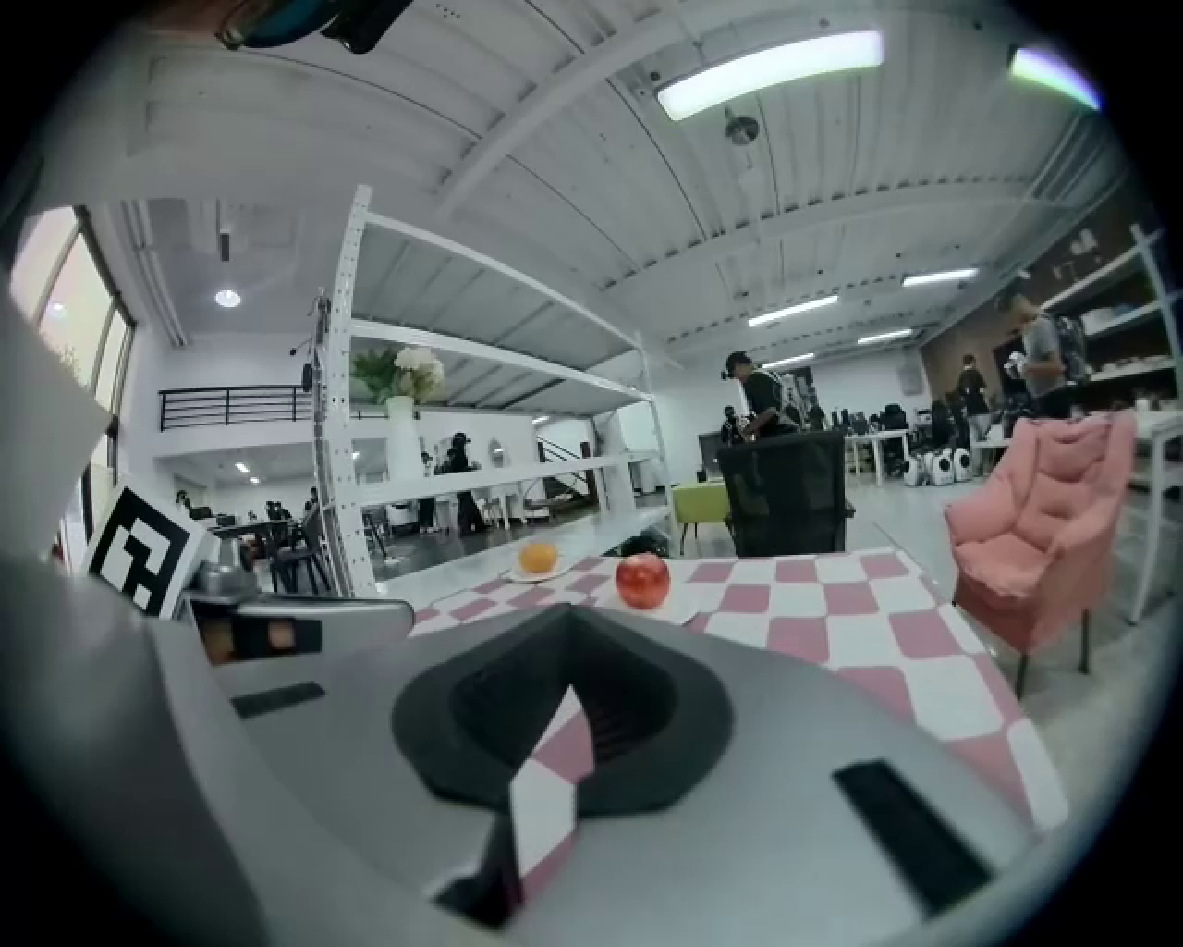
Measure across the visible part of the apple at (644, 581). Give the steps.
Real span ≈ 7.5 cm
Opposite edges: (616, 581), (670, 581)
Apparent span = 670 - 616 = 54 px
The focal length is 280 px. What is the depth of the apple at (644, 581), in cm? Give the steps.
Distance = focal length · real span / apparent span = 280 · 7.5 / 54 = 38.9 cm
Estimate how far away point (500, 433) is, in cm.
453.1
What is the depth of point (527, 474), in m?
0.938
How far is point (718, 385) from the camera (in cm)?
450.0
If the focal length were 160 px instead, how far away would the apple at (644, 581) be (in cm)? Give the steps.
Distance = focal length · real span / apparent span = 160 · 7.5 / 54 = 22.2 cm
